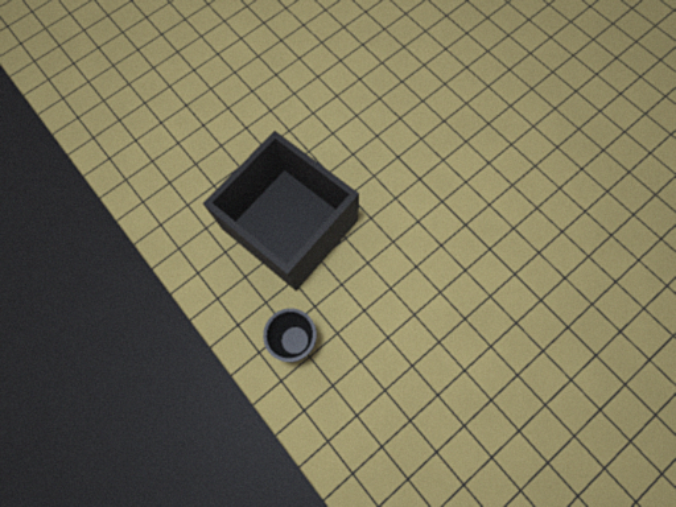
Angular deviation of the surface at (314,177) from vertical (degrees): 1
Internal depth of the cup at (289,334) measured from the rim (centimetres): 4.7
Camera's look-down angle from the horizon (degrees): 72
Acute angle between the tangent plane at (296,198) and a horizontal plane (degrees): 0
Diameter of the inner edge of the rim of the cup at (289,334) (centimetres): 4.8
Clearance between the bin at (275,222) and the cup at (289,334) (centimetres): 2.9
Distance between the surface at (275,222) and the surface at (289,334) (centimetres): 13.7
